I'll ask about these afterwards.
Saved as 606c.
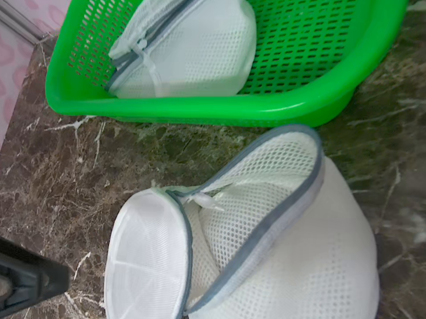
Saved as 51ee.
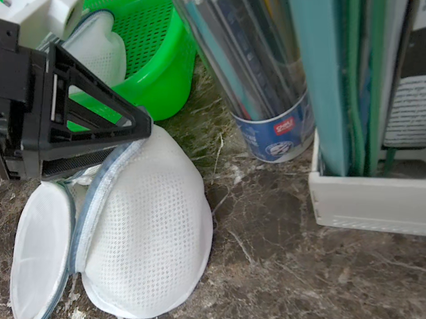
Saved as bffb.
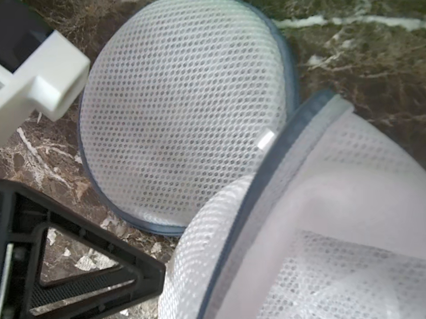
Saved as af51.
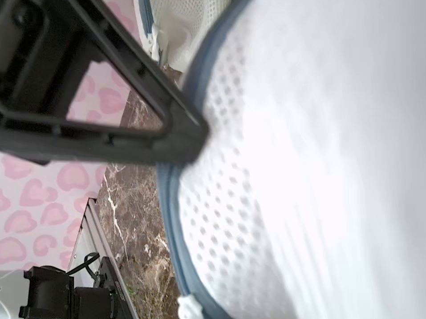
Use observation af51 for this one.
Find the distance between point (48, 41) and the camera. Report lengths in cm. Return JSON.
{"value_cm": 10.0}
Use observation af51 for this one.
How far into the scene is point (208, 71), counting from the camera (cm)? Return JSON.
{"value_cm": 9.7}
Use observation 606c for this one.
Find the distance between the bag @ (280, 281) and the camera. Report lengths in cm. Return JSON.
{"value_cm": 18.2}
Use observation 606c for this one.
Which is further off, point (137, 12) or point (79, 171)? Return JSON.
{"value": "point (79, 171)"}
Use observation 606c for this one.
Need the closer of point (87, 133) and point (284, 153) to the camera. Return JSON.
{"value": "point (284, 153)"}
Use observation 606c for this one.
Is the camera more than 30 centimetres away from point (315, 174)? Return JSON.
{"value": false}
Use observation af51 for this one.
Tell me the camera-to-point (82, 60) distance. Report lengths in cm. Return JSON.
{"value_cm": 11.2}
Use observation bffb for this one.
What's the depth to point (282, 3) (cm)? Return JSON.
{"value_cm": 22.5}
